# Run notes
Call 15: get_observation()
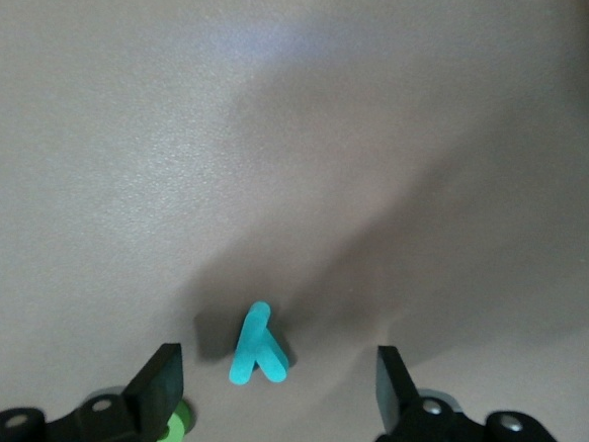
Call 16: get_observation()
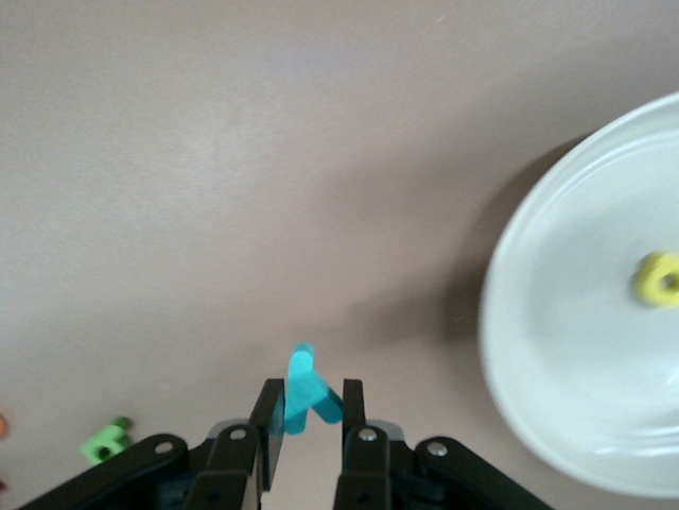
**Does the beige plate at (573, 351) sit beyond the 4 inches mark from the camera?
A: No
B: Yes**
B: Yes

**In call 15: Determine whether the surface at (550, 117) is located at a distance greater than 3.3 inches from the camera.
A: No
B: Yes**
B: Yes

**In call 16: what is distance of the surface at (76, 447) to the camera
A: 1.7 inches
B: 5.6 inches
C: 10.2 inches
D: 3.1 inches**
C: 10.2 inches

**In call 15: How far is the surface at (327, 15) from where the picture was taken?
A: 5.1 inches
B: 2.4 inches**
A: 5.1 inches

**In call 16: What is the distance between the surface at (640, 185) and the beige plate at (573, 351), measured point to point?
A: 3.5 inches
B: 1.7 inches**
A: 3.5 inches

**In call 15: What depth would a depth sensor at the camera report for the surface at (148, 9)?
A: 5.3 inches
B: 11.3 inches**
A: 5.3 inches

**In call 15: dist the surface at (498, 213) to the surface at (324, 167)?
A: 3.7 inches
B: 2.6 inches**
B: 2.6 inches

